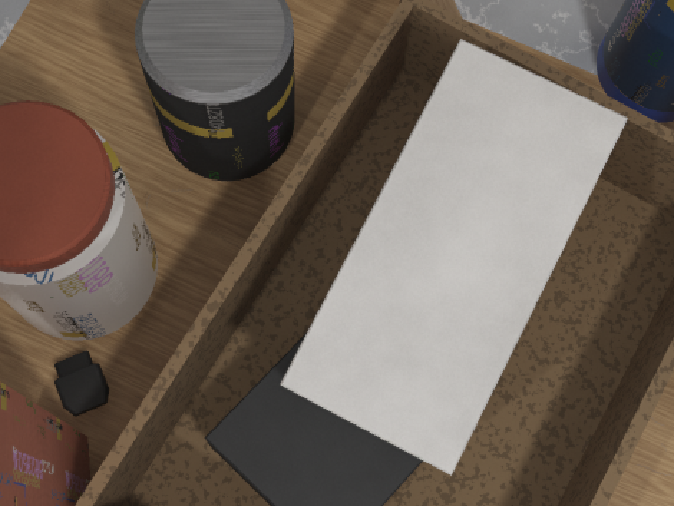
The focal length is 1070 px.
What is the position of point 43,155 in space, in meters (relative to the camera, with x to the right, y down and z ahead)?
(-0.122, -0.041, 0.445)

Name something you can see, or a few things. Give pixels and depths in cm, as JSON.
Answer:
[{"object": "box", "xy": [455, 255], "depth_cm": 44.0}, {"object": "can", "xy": [220, 68], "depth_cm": 48.9}, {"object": "plug", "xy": [81, 384], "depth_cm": 54.8}]

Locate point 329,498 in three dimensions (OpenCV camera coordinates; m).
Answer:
(-0.004, 0.113, 0.497)

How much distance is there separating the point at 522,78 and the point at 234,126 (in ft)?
0.474

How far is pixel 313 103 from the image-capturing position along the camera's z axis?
0.605 metres

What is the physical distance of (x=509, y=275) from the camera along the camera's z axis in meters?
0.438

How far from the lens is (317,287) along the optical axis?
22.52 inches

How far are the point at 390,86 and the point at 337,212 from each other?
0.082 metres

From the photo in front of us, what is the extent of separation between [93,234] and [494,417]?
9.15 inches

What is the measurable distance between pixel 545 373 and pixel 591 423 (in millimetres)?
34

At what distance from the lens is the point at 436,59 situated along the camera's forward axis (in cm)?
57.7

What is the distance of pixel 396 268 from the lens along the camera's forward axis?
0.441 metres

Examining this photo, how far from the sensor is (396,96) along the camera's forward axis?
60.5 centimetres

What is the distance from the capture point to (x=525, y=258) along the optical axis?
1.438 ft

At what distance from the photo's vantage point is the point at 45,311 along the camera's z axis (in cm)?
49.5
